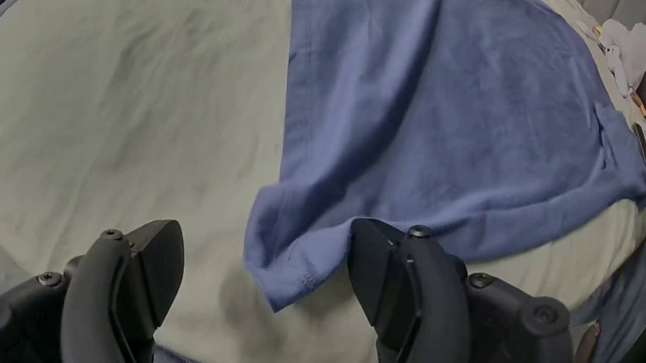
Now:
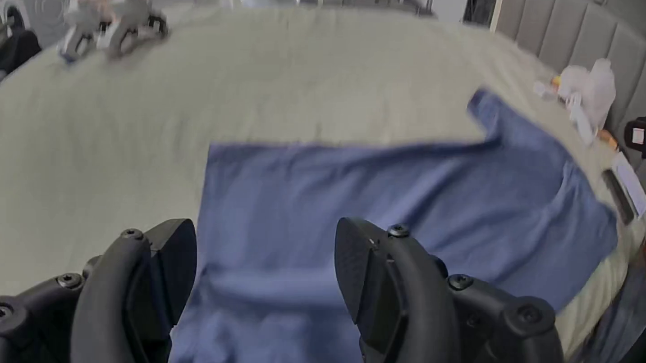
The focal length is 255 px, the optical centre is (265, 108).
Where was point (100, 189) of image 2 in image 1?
[150, 26]
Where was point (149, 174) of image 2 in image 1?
[206, 9]
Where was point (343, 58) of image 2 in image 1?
out of view
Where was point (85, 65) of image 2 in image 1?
out of view
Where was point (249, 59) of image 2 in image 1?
out of view
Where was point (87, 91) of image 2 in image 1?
out of view
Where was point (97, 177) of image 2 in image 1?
[147, 17]
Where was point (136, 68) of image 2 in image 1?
out of view
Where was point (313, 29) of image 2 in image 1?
out of view
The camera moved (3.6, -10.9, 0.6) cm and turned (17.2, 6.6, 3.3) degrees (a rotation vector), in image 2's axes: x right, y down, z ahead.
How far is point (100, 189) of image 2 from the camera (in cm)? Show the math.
Same point in image 1: (150, 26)
Lens distortion: too large to triangulate
Estimated depth ≈ 26.9 cm
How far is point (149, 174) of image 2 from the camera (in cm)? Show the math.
Same point in image 1: (206, 9)
Lens distortion: too large to triangulate
Estimated depth ≈ 29.6 cm
